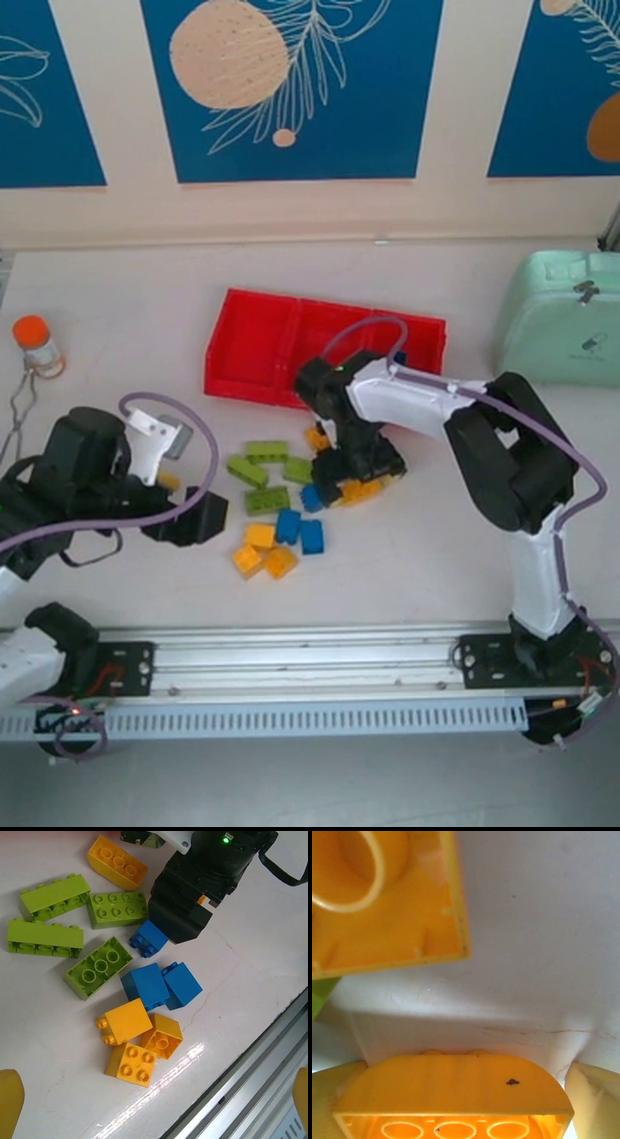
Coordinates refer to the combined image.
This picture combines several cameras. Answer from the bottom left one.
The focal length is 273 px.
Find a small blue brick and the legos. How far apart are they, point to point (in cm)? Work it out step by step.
Small blue brick: pixel (149, 939), depth ≈ 28.2 cm
Legos: pixel (99, 966), depth ≈ 27.0 cm
Gap in the image plane ≈ 5.7 cm
Depth gap = 28.2 − 27.0 = 1.2 cm
Straight-line distance = √(gap in the image plane² + depth gap²) = √(5.7² + 1.2²) = 5.8 cm
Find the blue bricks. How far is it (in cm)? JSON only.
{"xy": [145, 986], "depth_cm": 26.7}
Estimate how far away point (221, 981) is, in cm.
35.0
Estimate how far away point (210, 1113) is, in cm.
30.3
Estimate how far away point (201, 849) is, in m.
0.232
